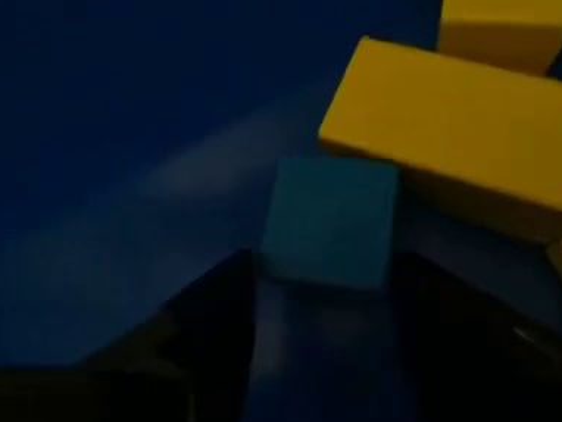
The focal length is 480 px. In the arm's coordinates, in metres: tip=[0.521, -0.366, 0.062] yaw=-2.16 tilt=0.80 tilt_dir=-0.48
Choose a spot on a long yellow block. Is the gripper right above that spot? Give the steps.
Long yellow block: at (467, 137)
Spot straight below the gripper: (325, 270)
Error right in the picture: about 0.030 m
Error up in the picture: about 0.021 m
Picture right, in the arm's axes = (cos(yaw), sin(yaw)) = (cos(-2.16), sin(-2.16)) = (-0.556, -0.831)
Picture up, in the arm's axes = (-sin(yaw), cos(yaw)) = (0.831, -0.556)
Move = error right * picture right + error up * picture up = 0.030 * (-0.556, -0.831) + 0.021 * (0.831, -0.556) = (0.001, -0.037) m
Target = tip + move = (0.521, -0.366) + (0.001, -0.037) = (0.522, -0.403) m
Distance to move = sqrt(0.001^2 + (-0.037)^2) = 0.037 m
Lined up (within 0.02 m)? 0.037 >= 0.02, so no
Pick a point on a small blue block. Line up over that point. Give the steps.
Small blue block: at (330, 222)
Spot straight below the gripper: (325, 270)
Error right in the picture: about 0.002 m
Error up in the picture: about 0.008 m
Picture right, in the arm's axes = (cos(yaw), sin(yaw)) = (cos(-2.16), sin(-2.16)) = (-0.556, -0.831)
Picture up, in the arm's axes = (-sin(yaw), cos(yaw)) = (0.831, -0.556)
Move = error right * picture right + error up * picture up = 0.002 * (-0.556, -0.831) + 0.008 * (0.831, -0.556) = (0.006, -0.006) m
Target = tip + move = (0.521, -0.366) + (0.006, -0.006) = (0.527, -0.372) m
Distance to move = sqrt(0.006^2 + (-0.006)^2) = 0.008 m
Already lined up (within 0.02 m)? 0.008 < 0.02, so yes
